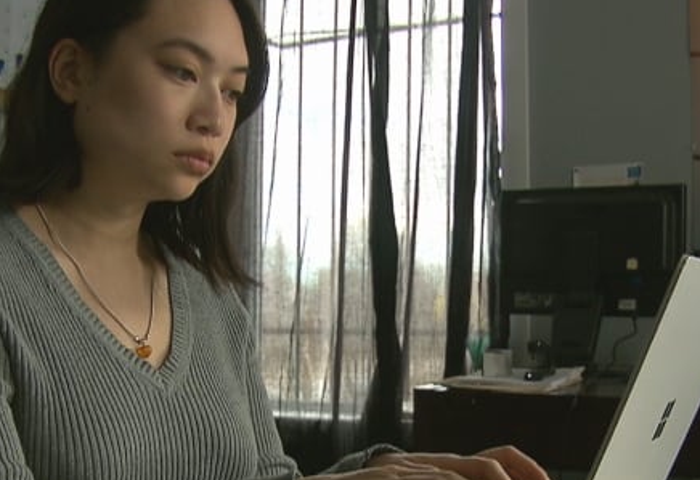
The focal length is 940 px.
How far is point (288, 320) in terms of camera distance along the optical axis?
3.49 m

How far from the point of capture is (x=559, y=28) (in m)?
3.13

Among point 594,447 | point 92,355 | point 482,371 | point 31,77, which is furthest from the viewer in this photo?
point 482,371

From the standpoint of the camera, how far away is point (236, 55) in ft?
3.53

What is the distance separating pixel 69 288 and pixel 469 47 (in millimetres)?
2369

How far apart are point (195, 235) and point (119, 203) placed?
0.16 metres

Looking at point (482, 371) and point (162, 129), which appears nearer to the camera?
point (162, 129)

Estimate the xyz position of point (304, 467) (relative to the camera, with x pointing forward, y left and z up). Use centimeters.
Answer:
(336, 16, -81)

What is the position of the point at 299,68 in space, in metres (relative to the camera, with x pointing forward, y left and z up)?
(3.55, 0.18, 0.64)

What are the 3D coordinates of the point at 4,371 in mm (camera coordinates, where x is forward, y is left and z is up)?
(890, 314, -121)

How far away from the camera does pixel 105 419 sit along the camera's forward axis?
3.06 ft

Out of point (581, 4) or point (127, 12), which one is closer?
point (127, 12)

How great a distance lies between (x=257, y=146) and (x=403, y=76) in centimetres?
64

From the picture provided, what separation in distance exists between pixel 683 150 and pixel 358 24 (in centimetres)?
125

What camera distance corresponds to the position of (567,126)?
10.2 feet

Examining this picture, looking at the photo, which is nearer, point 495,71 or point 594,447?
point 594,447

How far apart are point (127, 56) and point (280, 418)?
2.54m

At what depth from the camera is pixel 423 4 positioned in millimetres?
3285

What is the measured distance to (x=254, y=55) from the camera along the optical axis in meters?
1.25

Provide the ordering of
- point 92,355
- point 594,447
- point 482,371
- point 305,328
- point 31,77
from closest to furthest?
point 92,355, point 31,77, point 594,447, point 482,371, point 305,328

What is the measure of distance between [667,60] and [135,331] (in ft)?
7.76

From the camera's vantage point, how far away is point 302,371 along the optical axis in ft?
11.3

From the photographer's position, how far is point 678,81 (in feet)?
9.59
